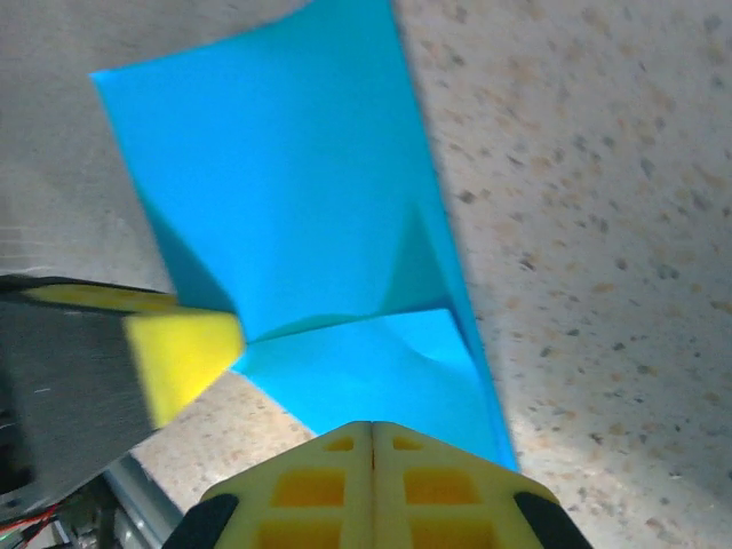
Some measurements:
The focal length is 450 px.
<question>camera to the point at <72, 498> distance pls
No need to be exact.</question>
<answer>roughly 13 inches</answer>
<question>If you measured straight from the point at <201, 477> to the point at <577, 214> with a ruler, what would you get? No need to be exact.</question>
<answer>roughly 8 inches</answer>
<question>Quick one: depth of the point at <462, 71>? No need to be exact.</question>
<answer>roughly 5 inches</answer>
